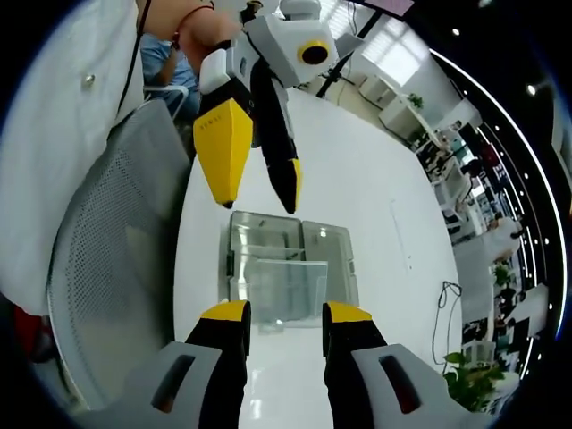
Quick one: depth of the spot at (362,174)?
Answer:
21.5 inches.
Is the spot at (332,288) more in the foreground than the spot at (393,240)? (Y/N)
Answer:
Y.
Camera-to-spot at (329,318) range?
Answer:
3.4 inches.
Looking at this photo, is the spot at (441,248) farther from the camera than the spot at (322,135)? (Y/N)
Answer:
Y.
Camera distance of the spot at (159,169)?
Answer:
9.3 inches.
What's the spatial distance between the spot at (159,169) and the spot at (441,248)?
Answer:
40.2 inches.
